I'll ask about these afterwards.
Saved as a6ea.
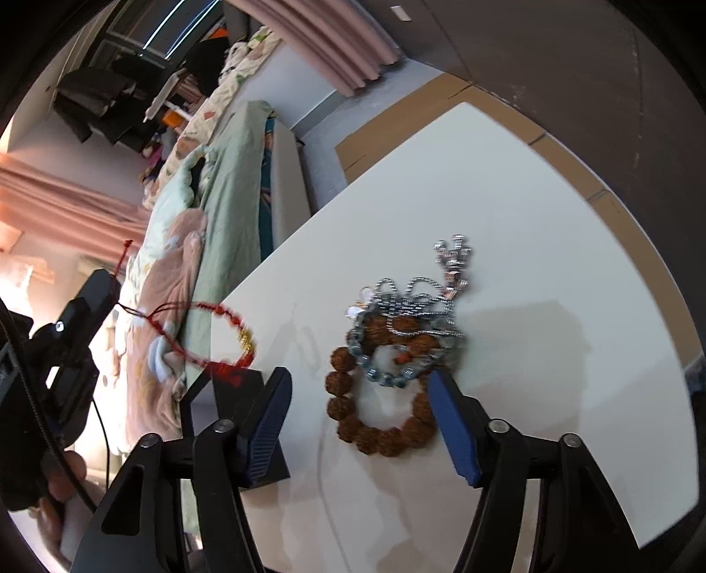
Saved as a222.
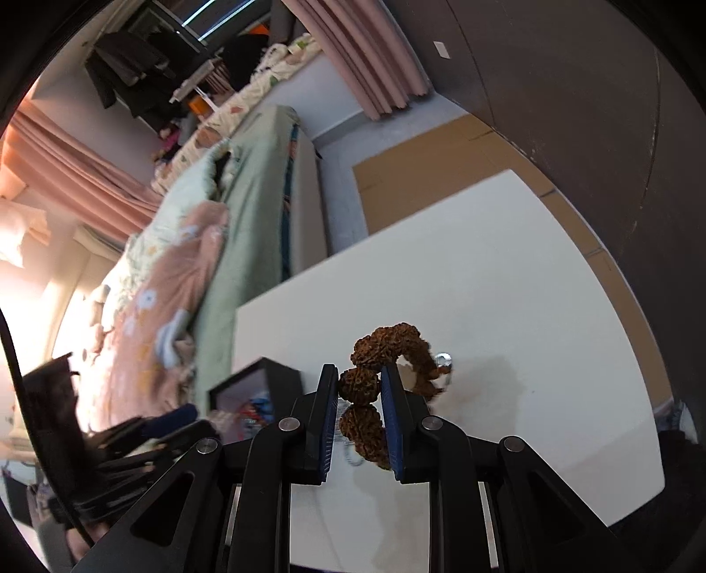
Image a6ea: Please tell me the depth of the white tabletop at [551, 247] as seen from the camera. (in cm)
12.5 centimeters.

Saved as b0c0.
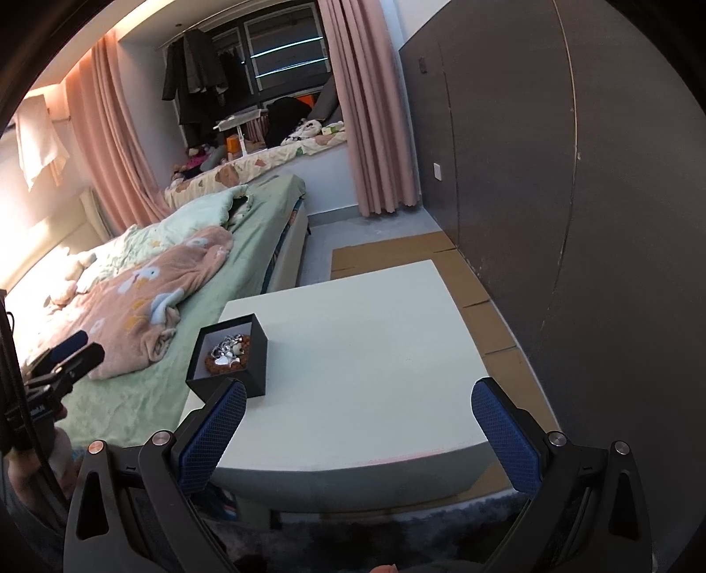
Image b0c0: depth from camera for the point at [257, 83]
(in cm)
191.0 centimeters.

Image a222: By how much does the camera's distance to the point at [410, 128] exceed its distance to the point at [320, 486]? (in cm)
96.5 centimeters.

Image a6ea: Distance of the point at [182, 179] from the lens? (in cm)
71.7 centimeters.

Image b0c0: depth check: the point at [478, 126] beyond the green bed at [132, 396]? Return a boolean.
True

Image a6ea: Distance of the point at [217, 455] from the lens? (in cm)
6.0 centimeters.

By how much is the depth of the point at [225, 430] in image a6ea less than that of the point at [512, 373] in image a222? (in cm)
11.5 centimeters.

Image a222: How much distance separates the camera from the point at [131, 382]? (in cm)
41.1 centimeters.

